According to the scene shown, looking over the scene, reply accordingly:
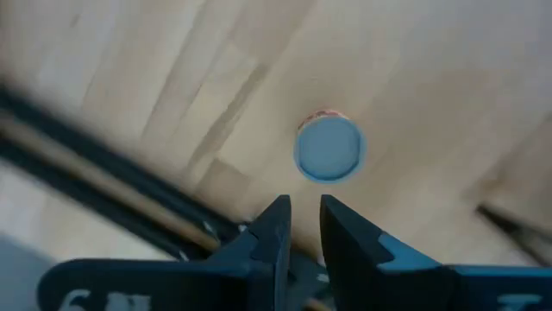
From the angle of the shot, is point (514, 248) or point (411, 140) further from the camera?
point (514, 248)

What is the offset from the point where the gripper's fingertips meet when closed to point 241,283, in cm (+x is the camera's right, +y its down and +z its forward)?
(-1.5, -0.3, -7.4)

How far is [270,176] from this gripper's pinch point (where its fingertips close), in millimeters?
197

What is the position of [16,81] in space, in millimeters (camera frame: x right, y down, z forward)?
(-266, -78, 281)

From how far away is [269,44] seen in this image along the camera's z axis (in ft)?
0.84

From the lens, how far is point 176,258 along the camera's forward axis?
1.100ft

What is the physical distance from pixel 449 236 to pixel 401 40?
0.744 ft

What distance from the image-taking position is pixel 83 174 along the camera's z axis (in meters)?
0.31

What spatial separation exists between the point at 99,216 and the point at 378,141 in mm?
325

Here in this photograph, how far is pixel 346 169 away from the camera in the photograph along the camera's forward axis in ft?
0.87

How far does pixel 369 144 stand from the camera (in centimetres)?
28.6

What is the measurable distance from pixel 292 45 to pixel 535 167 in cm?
27.7

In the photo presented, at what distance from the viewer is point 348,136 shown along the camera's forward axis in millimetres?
253

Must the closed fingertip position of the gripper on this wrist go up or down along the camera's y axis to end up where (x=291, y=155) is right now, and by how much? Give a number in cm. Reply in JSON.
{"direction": "up", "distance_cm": 2.1}

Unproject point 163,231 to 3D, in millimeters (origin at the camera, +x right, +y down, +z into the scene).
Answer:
(-136, 86, 329)

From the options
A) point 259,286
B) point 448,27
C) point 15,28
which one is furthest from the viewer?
point 15,28

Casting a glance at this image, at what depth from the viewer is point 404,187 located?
301 millimetres

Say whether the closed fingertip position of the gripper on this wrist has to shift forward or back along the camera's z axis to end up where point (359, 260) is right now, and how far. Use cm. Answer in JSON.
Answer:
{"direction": "back", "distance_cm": 4.4}

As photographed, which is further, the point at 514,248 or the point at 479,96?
the point at 514,248

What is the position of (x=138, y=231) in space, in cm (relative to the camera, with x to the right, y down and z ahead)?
(-16.5, 8.6, 32.6)

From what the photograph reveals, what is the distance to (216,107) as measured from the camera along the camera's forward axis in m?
0.28

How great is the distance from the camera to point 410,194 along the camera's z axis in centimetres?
30.4

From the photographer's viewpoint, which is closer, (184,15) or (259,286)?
(259,286)

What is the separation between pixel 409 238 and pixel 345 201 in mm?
92

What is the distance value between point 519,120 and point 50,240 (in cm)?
55.2

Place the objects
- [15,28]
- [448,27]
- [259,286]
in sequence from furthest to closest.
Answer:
1. [15,28]
2. [448,27]
3. [259,286]

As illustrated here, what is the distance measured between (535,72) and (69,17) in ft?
1.41
